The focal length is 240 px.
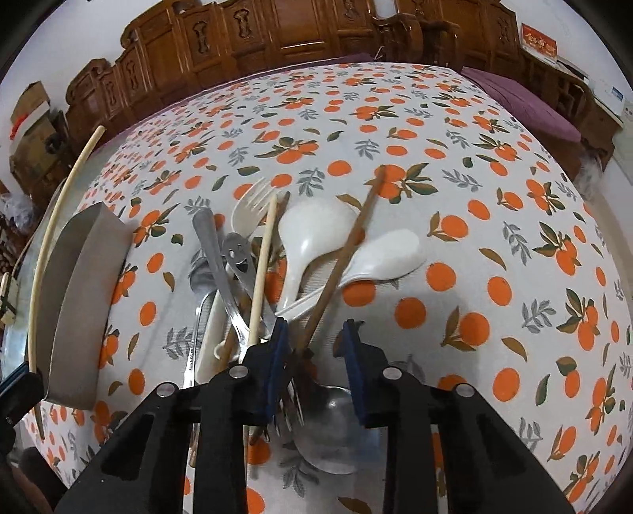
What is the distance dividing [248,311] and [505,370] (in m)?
0.162

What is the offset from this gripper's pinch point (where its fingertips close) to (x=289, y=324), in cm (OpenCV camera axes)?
(-1.6, -0.3, 0.7)

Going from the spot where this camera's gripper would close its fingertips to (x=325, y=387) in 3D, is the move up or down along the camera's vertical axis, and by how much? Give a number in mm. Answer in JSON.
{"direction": "down", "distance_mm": 28}

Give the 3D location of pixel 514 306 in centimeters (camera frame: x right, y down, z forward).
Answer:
(13.2, 2.6, 11.9)

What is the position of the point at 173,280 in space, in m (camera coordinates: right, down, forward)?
(-0.114, 0.011, 0.173)

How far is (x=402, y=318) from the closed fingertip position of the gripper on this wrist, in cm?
5.0

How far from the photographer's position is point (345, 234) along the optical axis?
151 millimetres

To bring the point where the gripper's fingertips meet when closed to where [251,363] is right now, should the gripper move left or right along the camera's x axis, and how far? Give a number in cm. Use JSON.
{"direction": "left", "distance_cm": 2.5}

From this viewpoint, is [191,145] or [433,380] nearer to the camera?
[433,380]

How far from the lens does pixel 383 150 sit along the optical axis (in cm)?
20.9

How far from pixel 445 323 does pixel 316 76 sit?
1.544 feet

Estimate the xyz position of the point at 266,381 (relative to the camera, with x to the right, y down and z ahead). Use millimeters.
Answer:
(-16, 39, 75)

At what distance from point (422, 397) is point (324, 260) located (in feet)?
0.350

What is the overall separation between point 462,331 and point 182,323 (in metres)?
0.184

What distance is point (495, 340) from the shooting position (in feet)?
0.371

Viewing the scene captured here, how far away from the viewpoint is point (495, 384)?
100 mm

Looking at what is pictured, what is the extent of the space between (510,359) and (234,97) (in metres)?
0.547

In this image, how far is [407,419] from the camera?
0.056 meters

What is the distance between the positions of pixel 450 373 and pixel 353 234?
0.103m

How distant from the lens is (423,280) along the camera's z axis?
0.141m

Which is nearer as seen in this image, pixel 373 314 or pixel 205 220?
pixel 373 314

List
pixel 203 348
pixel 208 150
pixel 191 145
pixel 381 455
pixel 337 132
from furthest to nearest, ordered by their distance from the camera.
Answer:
pixel 191 145, pixel 208 150, pixel 337 132, pixel 203 348, pixel 381 455

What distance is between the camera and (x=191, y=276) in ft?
0.562

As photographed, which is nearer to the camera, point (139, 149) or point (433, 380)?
point (433, 380)

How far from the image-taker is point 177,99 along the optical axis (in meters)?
0.911

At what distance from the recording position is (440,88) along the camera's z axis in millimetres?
291

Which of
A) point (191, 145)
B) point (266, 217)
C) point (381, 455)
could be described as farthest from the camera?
point (191, 145)
